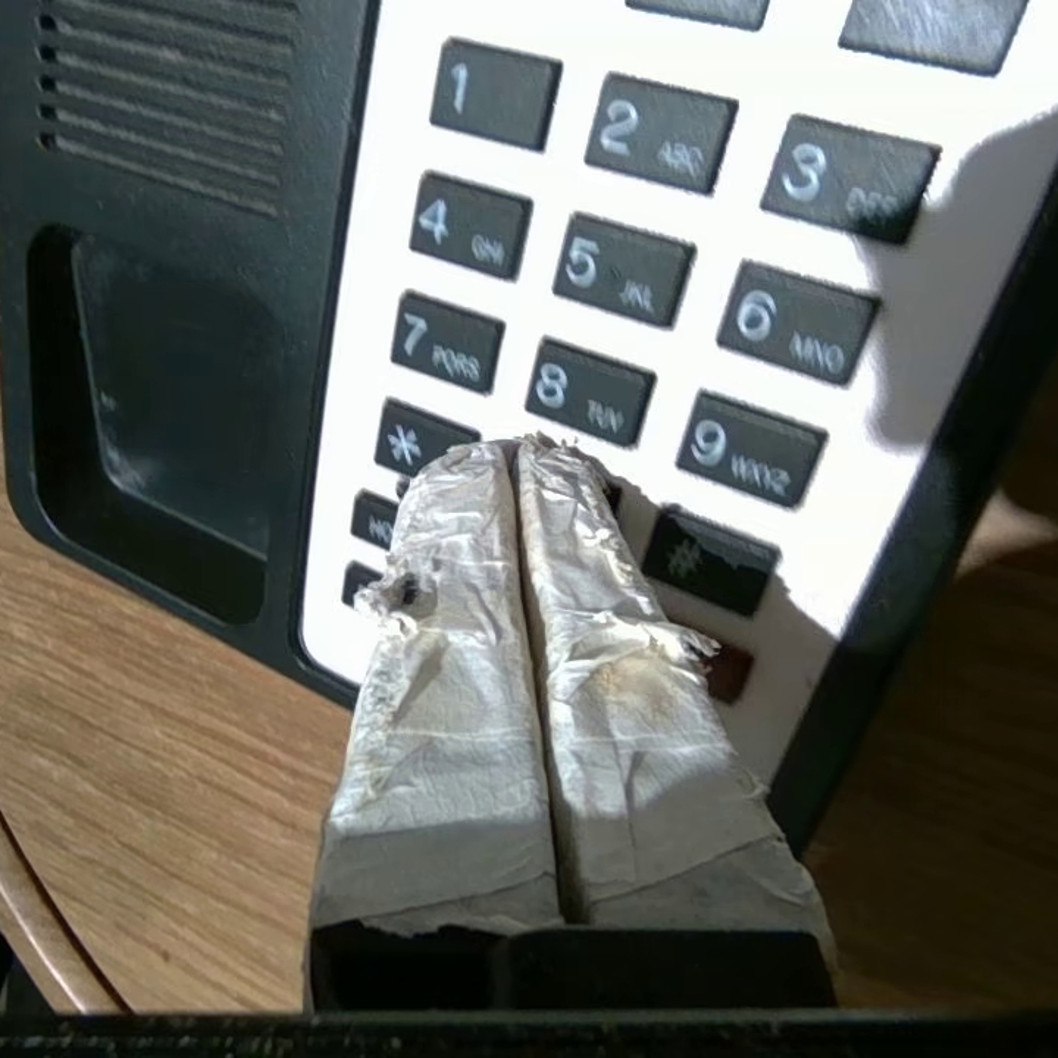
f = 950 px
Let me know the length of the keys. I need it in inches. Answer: 0.6
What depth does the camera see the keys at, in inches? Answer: 4.1
